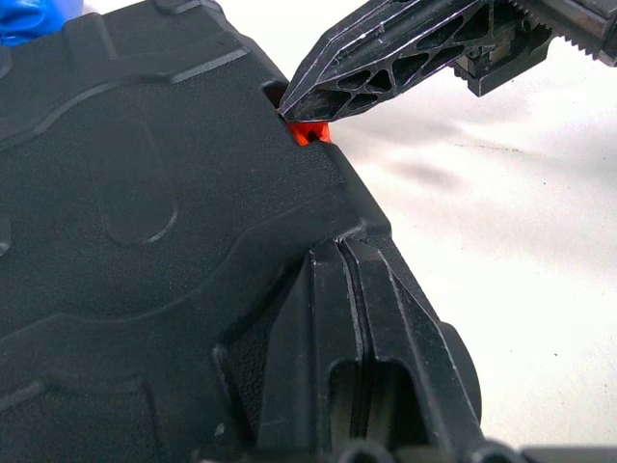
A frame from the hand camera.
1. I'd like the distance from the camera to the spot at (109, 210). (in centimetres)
12.2 cm from the camera.
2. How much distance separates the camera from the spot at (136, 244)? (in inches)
Around 4.5 in.
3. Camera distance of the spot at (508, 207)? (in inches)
Maybe 6.4 in.
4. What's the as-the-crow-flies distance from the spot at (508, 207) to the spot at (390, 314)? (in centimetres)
Approximately 12.4 cm.
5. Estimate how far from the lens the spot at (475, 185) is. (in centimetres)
It's roughly 16.9 cm from the lens.
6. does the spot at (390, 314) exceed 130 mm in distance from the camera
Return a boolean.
false
